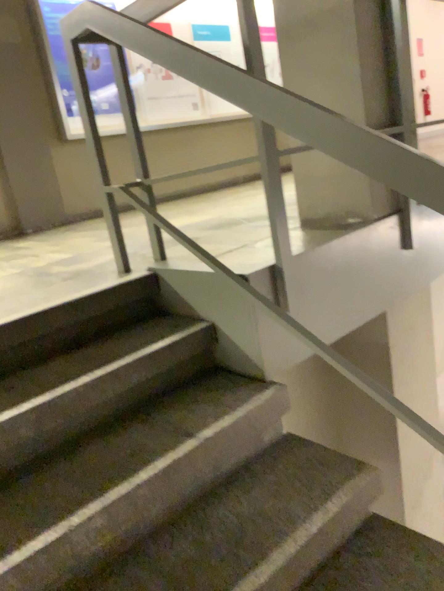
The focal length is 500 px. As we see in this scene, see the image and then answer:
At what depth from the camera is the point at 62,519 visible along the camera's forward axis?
3.47 feet

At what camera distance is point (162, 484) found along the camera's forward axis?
1.19 m

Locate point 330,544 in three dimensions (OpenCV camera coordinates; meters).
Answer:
(0.26, 0.61, 1.18)

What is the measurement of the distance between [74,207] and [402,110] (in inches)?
140

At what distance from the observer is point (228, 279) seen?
1.52 m

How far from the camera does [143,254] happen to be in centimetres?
249

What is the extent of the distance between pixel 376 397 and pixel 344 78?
122 centimetres

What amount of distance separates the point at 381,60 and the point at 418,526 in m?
2.08

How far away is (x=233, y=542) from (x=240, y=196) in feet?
9.42

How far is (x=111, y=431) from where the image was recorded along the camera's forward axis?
4.60 ft

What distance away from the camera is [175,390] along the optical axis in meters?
1.59

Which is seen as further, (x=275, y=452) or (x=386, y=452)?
(x=386, y=452)

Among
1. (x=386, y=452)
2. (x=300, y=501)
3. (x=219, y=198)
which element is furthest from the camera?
(x=219, y=198)

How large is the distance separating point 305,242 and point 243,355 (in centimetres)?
68

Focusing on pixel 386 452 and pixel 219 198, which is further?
pixel 219 198

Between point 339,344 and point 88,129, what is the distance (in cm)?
129

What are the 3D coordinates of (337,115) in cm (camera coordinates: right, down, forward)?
(25, -38, 108)

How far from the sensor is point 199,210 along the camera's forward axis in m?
3.35

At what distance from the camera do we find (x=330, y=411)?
2.30 m

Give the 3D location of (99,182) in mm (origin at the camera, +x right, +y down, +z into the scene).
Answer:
(-443, -390, 1812)

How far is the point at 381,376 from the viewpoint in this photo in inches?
83.0

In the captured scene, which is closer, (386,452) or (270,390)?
(270,390)

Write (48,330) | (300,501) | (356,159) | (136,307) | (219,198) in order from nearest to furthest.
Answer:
(356,159), (300,501), (48,330), (136,307), (219,198)
